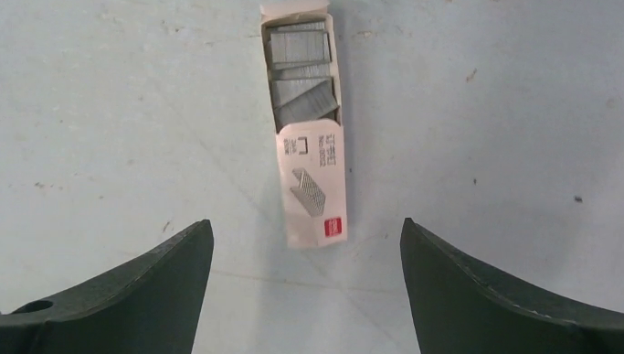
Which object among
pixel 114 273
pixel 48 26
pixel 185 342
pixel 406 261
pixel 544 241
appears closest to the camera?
pixel 114 273

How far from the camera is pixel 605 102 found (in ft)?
0.653

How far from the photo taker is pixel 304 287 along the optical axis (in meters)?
0.211

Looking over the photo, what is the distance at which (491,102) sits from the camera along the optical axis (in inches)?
7.58

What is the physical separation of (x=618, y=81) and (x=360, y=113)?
0.432 ft

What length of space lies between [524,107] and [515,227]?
6.5cm

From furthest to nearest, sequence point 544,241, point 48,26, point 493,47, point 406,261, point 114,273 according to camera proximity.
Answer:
1. point 544,241
2. point 493,47
3. point 48,26
4. point 406,261
5. point 114,273

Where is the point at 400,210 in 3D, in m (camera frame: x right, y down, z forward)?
(0.046, 0.018, 0.204)

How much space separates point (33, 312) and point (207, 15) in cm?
13.6

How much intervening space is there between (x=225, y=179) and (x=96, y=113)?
0.208 feet

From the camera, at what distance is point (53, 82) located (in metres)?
0.169

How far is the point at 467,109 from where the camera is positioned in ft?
0.630

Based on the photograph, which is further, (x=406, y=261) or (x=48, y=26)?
(x=48, y=26)

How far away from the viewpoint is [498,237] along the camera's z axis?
215 mm

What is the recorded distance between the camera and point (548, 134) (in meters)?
0.201

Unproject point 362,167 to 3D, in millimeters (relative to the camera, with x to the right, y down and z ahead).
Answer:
(25, -4, 195)

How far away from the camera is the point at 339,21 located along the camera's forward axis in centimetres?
17.5

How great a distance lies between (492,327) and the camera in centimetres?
7.5

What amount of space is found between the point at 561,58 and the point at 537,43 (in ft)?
0.049

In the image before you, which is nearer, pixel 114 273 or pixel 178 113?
pixel 114 273

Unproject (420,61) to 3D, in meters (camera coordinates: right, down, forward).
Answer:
(0.050, -0.053, 0.183)

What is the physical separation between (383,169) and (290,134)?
55mm

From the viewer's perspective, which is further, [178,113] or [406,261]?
[178,113]
